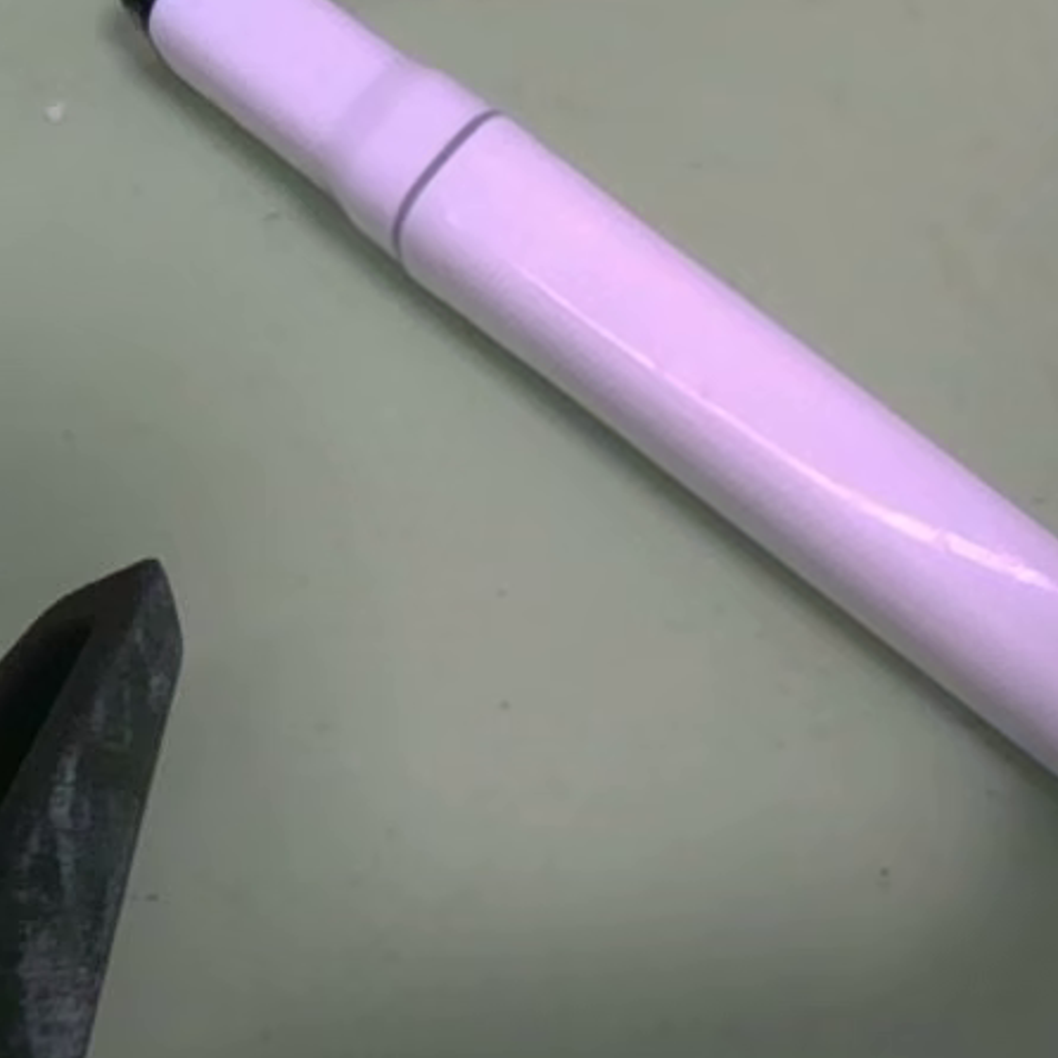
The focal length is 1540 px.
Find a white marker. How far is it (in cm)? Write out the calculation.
Location: (537, 257)
Edge pixels: (743, 530), (855, 386)
Apparent span = √((855 − 743)² + (530 − 386)²) = 182 px
True span ≈ 1.6 cm
Depth = focal length × true span ÷ apparent span = 1540 × 1.6 ÷ 182 = 13.5 cm
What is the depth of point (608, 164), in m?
0.152
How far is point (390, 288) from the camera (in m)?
0.150
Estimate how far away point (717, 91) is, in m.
0.153
